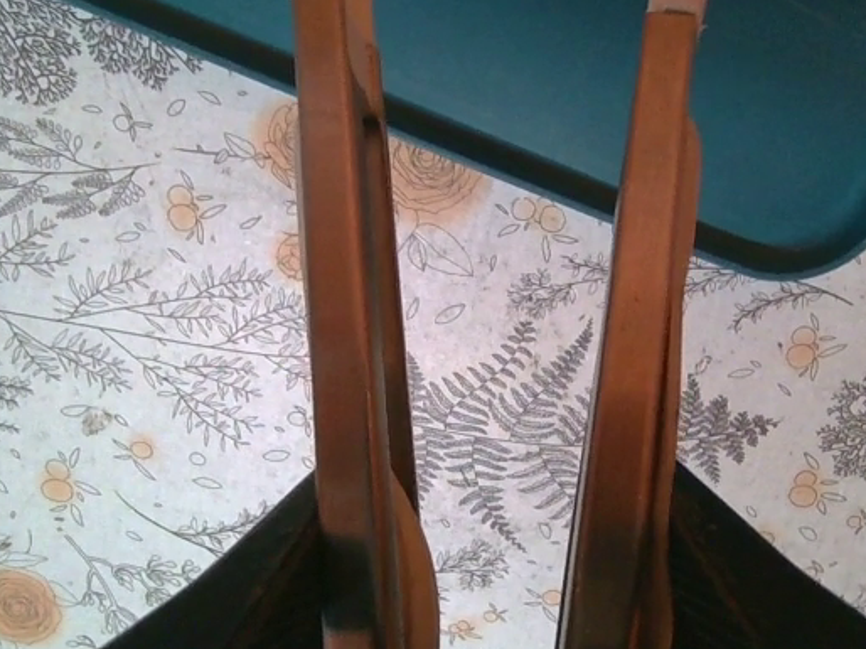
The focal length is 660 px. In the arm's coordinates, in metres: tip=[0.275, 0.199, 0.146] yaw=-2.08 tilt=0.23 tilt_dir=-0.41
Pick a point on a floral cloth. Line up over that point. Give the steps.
Floral cloth: pixel (127, 395)
Where the gripper would land: (500, 260)
Gap right in the picture ≈ -0.144 m
Gap up in the picture ≈ -0.053 m
Picture right, in the arm's axes = (cos(yaw), sin(yaw)) = (cos(-2.08), sin(-2.08)) = (-0.487, -0.873)
Picture up, in the arm's axes = (-sin(yaw), cos(yaw)) = (0.873, -0.487)
Move = gap right · picture right + gap up · picture up = -0.144 · (-0.487, -0.873) + (-0.053) · (0.873, -0.487) = (0.024, 0.152) m
New position = tip + move = (0.275, 0.199) + (0.024, 0.152) = (0.299, 0.351) m
Distance to move = √(0.024² + 0.152²) = 0.154 m
Lined up before moving (within 0.02 m)? 0.154 ≥ 0.02, so no
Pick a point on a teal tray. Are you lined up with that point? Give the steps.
Teal tray: pixel (863, 2)
Where the gripper would land: (500, 260)
Gap right in the picture ≈ 0.111 m
Gap up in the picture ≈ 0.083 m
Picture right, in the arm's axes = (cos(yaw), sin(yaw)) = (cos(-2.08), sin(-2.08)) = (-0.487, -0.873)
Picture up, in the arm's axes = (-sin(yaw), cos(yaw)) = (0.873, -0.487)
Move = gap right · picture right + gap up · picture up = 0.111 · (-0.487, -0.873) + 0.083 · (0.873, -0.487) = (0.018, -0.137) m
New position = tip + move = (0.275, 0.199) + (0.018, -0.137) = (0.293, 0.062) m
Distance to move = √(0.018² + (-0.137)²) = 0.138 m
Lined up (within 0.02 m)? 0.138 ≥ 0.02, so no
